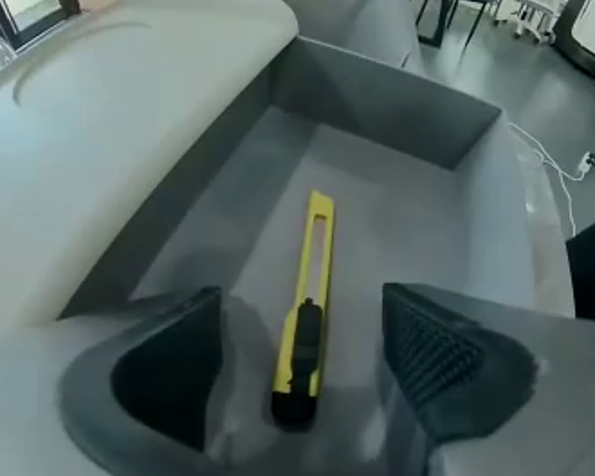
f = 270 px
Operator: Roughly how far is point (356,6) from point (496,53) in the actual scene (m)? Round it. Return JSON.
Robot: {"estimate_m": 2.3}
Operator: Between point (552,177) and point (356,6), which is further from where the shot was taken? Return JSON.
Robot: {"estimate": "point (552,177)"}
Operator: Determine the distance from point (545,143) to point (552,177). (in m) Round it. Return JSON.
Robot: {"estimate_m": 0.3}
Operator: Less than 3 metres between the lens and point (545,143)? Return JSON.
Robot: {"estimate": true}
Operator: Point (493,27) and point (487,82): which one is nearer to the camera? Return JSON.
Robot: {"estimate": "point (487,82)"}
